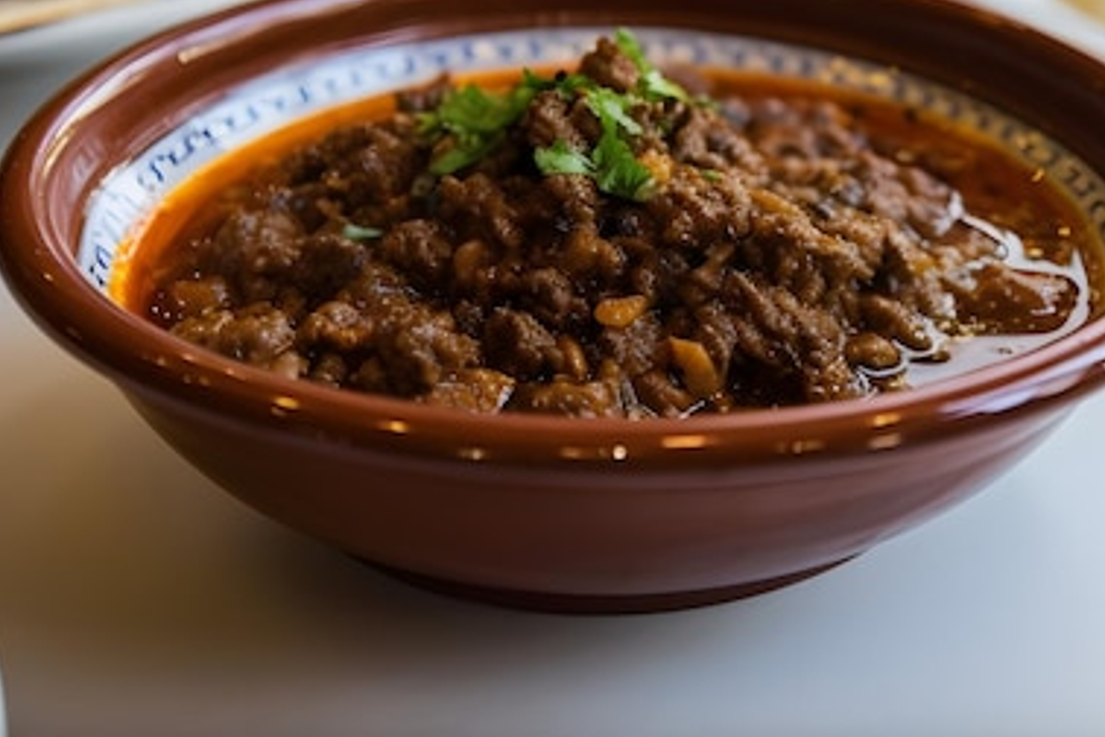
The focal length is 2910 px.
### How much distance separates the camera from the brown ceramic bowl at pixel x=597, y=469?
about 0.383 m

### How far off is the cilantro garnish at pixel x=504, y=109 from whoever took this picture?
about 0.460 m

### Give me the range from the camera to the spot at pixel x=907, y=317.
about 0.448 m

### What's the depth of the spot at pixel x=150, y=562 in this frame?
about 0.442 m

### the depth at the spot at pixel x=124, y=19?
about 0.554 m

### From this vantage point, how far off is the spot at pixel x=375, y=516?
about 0.401 m

